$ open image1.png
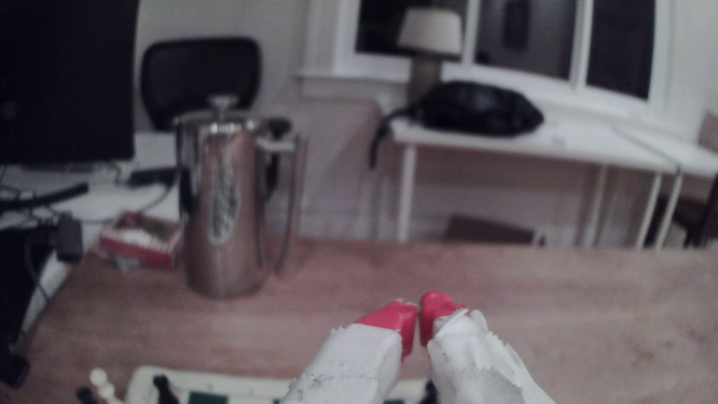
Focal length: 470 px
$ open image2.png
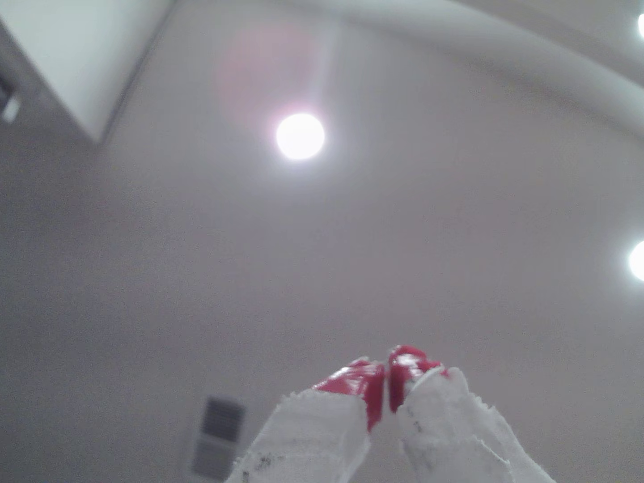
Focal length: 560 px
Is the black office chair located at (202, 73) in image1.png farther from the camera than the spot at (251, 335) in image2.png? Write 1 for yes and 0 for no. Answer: 1
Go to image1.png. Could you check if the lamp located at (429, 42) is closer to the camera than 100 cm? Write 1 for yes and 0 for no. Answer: 0
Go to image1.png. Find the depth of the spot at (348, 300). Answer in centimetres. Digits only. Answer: 47
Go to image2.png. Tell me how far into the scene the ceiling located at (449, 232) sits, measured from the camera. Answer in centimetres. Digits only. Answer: 117
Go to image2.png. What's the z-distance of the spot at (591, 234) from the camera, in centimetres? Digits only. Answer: 119
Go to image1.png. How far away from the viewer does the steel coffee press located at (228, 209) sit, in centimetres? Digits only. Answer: 41
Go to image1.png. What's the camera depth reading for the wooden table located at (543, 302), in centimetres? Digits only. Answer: 49
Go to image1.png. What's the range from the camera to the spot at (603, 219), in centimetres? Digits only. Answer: 187
